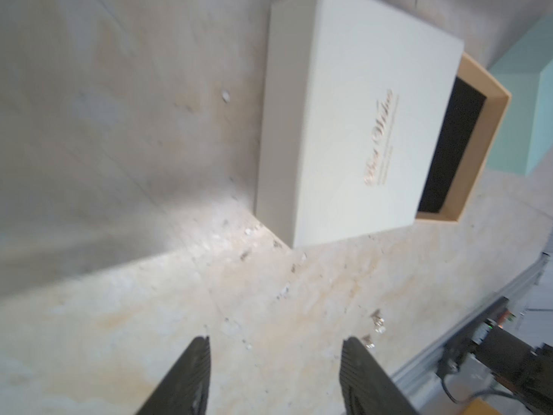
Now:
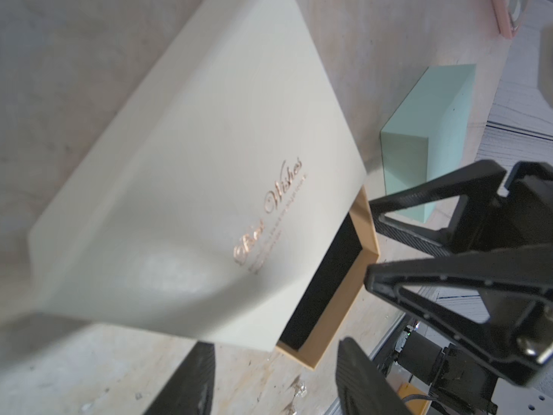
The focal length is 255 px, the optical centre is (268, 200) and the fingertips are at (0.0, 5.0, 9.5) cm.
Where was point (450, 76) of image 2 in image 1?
out of view
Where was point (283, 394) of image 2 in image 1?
[364, 320]
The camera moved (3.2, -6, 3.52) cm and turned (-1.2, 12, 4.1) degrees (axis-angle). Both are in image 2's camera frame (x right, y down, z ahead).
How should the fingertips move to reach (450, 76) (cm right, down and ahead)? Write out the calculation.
In image 1: out of view, so can't triangulate
Estimated depth ≈ 20.9 cm
Right of the camera ≈ 14.8 cm
Down from the camera ≈ -9.6 cm
Offset = (right, down, depth) - fingertips = (14.8, -9.6, 20.9) - (0.0, 5.0, 9.5) = (14.8, -14.6, 11.4) cm
If I closed now, would that point be between the fingertips? no
